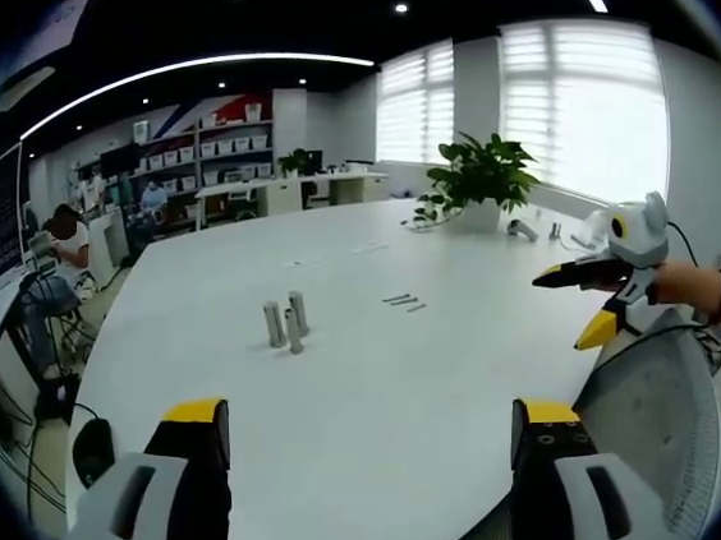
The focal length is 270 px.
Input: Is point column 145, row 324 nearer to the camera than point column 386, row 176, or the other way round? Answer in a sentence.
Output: Comparing point column 386, row 176 and point column 145, row 324, the smaller distance from the camera belongs to point column 145, row 324.
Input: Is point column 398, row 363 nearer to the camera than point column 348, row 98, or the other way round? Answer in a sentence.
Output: Comparing point column 348, row 98 and point column 398, row 363, the smaller distance from the camera belongs to point column 398, row 363.
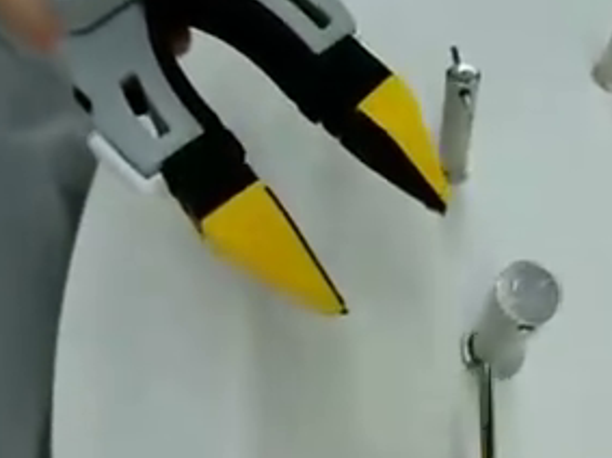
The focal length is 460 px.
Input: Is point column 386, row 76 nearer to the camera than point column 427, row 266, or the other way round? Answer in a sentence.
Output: Comparing point column 427, row 266 and point column 386, row 76, the smaller distance from the camera belongs to point column 386, row 76.
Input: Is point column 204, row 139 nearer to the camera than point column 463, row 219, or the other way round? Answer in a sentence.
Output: Comparing point column 463, row 219 and point column 204, row 139, the smaller distance from the camera belongs to point column 204, row 139.
